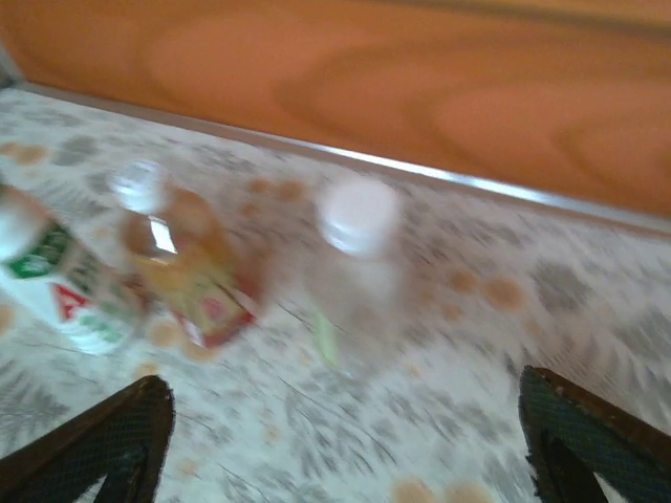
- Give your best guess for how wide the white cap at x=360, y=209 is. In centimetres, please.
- About 4.0 centimetres, judging by the image.
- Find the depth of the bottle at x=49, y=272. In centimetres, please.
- Around 27.7 centimetres.
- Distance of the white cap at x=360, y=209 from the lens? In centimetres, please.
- Somewhere near 20.1 centimetres.
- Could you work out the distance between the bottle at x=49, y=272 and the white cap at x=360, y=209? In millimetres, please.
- Best guess: 225 millimetres.
